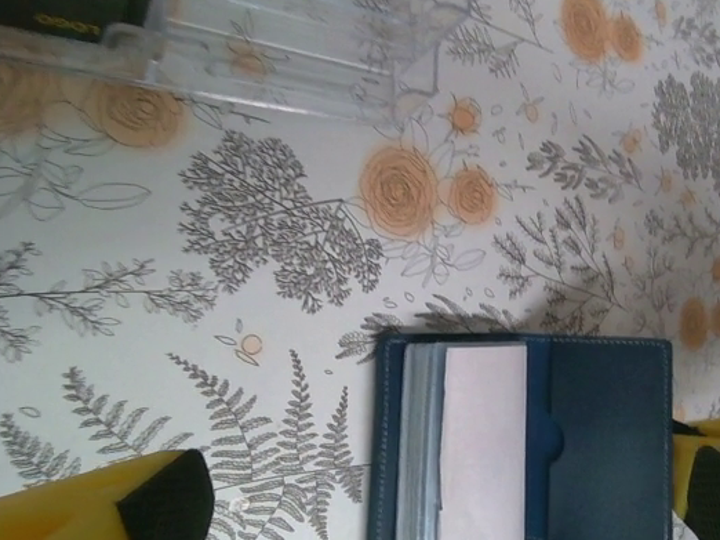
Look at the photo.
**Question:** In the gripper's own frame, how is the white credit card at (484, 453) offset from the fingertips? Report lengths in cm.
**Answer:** right: 1.8 cm, down: 10.3 cm, forward: 11.0 cm

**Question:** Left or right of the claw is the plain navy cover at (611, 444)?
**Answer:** right

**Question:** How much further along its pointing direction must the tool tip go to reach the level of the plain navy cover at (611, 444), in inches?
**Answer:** 4.9 in

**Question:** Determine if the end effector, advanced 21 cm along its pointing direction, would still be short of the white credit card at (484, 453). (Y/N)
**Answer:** N

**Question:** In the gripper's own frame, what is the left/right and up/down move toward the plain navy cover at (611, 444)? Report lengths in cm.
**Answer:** right: 8.0 cm, down: 11.1 cm

